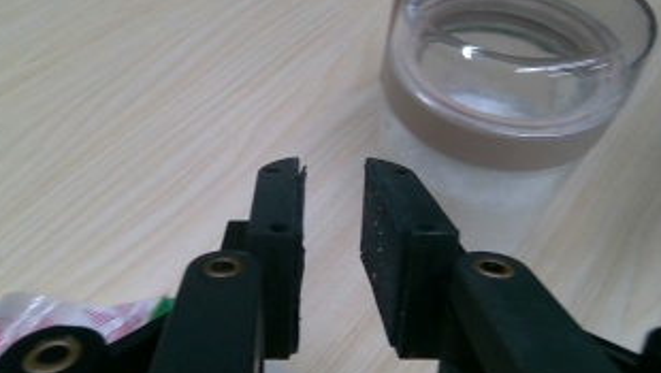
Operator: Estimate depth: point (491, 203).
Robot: 17.3 centimetres.
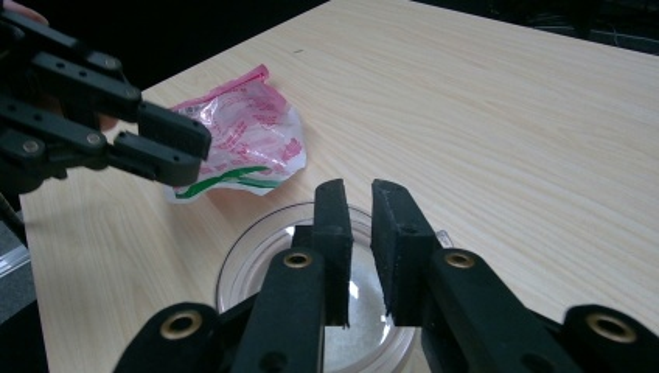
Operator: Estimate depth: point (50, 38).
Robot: 16.5 centimetres.
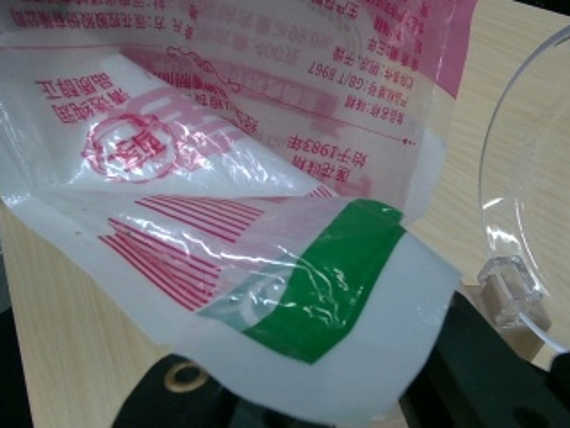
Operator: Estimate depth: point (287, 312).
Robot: 6.7 centimetres.
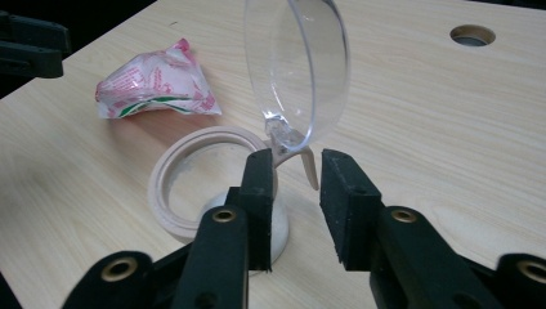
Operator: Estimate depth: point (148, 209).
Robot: 27.2 centimetres.
